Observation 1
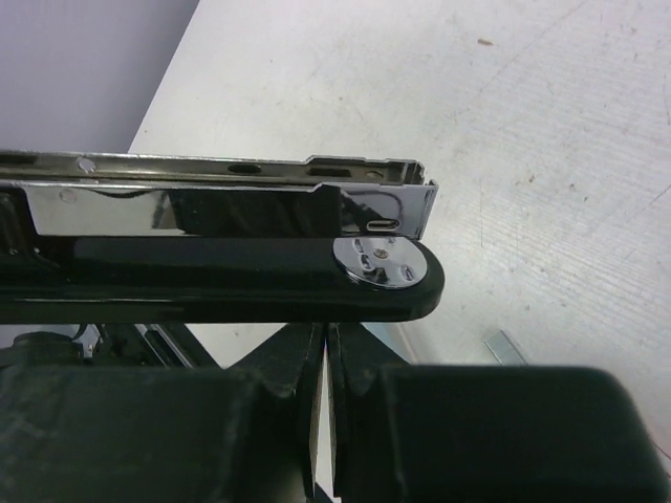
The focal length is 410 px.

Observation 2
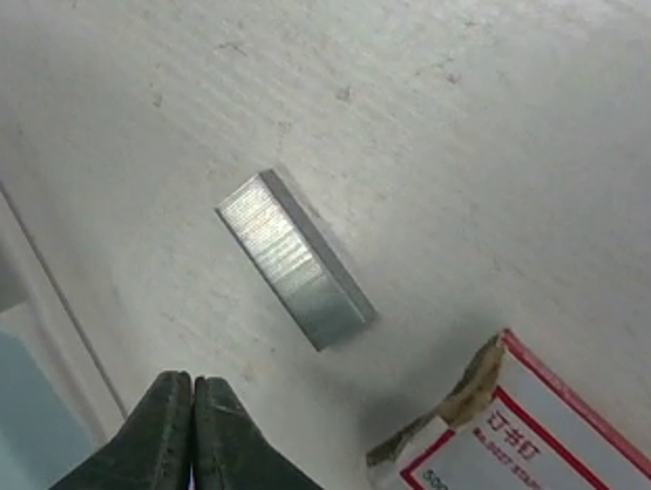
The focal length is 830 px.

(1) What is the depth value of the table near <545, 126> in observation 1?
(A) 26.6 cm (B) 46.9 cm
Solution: A
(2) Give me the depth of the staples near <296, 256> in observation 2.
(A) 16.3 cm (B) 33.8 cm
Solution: A
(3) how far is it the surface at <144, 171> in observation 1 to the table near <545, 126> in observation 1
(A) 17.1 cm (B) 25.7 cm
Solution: B
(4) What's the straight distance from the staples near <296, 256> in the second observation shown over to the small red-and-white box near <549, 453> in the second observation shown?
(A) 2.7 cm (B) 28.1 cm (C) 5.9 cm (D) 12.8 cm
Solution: C
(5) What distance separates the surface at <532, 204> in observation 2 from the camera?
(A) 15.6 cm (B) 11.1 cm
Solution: A
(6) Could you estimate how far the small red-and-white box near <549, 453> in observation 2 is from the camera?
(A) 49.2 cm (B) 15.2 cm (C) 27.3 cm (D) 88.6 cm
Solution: B
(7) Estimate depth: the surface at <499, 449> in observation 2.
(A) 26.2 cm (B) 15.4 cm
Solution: B
